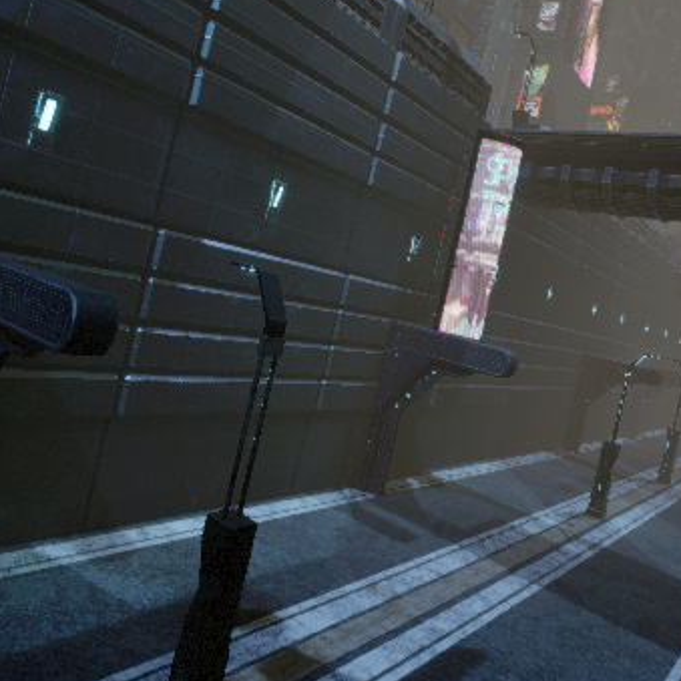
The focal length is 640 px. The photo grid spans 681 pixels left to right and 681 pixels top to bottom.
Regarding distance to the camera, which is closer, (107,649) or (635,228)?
(107,649)

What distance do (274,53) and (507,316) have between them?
49.7ft

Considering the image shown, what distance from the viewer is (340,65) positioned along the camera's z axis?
568 inches

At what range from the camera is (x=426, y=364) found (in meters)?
18.0

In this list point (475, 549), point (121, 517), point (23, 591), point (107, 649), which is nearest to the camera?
point (107, 649)

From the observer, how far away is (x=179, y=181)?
475 inches

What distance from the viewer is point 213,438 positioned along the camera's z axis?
14.6m

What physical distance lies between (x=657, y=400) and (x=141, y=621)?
47.2 metres

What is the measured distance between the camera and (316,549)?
14.4 meters

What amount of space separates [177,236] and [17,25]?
451cm

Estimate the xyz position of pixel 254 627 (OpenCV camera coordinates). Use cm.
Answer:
(-141, 452, 1092)

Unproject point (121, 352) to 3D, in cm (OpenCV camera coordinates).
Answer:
(-405, 16, 1181)

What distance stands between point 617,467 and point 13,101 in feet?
102

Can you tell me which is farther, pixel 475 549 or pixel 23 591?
pixel 475 549

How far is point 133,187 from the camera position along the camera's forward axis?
37.2ft

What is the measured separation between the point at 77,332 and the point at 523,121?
86.2 ft

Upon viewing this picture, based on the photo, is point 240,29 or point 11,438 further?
point 240,29

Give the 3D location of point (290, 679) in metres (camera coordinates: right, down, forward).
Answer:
(-0.74, 4.76, 9.82)

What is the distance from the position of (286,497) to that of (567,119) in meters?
47.8

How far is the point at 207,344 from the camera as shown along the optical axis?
1342 centimetres

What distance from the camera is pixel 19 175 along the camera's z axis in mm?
9706

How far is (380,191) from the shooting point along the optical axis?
16.9 m

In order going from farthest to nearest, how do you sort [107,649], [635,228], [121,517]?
[635,228], [121,517], [107,649]
